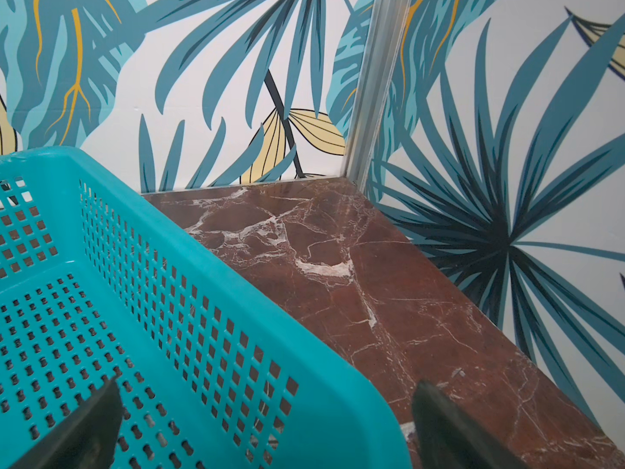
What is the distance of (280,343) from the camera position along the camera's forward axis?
0.132m

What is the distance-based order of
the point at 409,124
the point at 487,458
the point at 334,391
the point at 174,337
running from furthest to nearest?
the point at 409,124 > the point at 174,337 > the point at 334,391 > the point at 487,458

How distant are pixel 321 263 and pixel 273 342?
0.204 meters

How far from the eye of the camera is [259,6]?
0.372 meters

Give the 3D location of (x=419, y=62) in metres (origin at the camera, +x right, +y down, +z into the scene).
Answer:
(0.138, -0.214, 0.413)

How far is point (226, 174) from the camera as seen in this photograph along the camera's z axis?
0.471m

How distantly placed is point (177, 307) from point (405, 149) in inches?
15.35

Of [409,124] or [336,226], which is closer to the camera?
[336,226]

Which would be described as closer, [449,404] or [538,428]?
[449,404]

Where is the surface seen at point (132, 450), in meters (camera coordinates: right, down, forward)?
(-0.113, 0.126, 0.167)

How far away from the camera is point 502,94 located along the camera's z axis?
32.6 cm

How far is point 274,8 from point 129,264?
362 millimetres

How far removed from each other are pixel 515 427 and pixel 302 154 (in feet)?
1.349

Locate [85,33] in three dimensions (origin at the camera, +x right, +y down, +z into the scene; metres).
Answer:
(-0.271, -0.225, 0.303)

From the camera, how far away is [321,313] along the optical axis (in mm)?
282

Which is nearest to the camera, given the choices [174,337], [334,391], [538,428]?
[334,391]

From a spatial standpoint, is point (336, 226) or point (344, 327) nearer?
point (344, 327)

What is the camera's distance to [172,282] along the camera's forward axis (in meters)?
0.176

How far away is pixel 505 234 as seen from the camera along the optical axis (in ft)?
1.117

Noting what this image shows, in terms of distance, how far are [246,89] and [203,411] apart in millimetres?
387

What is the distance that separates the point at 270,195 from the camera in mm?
438

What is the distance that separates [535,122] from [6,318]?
499 millimetres

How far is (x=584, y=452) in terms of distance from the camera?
0.235 meters
